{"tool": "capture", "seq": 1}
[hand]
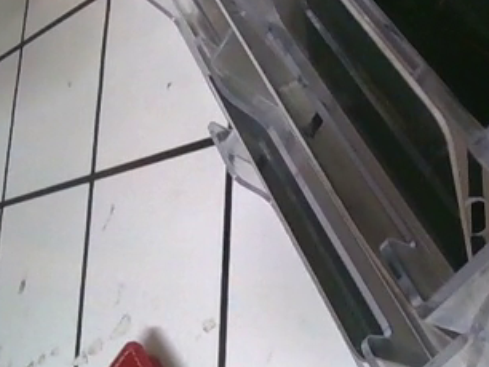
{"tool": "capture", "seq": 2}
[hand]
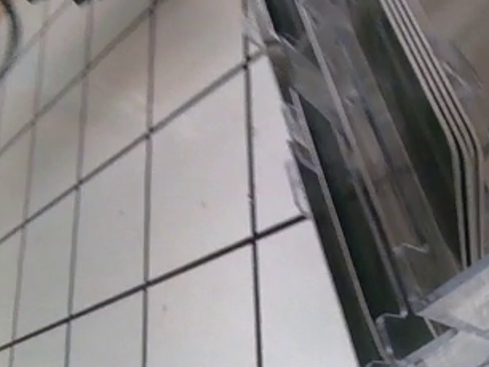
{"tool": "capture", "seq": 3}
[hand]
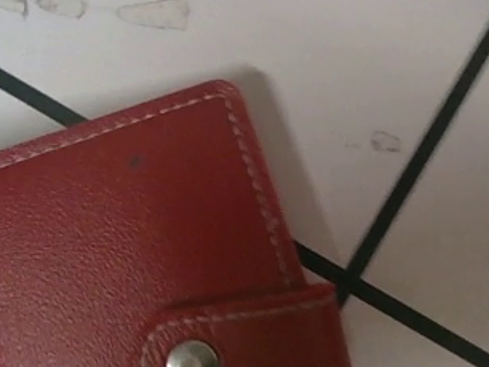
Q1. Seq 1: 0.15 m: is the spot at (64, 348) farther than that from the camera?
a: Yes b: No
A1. a

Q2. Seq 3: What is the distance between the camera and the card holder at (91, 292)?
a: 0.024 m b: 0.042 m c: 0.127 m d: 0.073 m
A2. c

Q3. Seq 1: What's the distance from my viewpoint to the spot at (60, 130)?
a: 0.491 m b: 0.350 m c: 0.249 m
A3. b

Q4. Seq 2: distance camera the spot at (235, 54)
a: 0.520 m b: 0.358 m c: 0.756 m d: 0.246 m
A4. b

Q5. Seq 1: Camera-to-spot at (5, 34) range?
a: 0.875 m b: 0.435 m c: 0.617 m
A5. b

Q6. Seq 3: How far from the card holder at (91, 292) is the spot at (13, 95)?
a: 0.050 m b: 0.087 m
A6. a

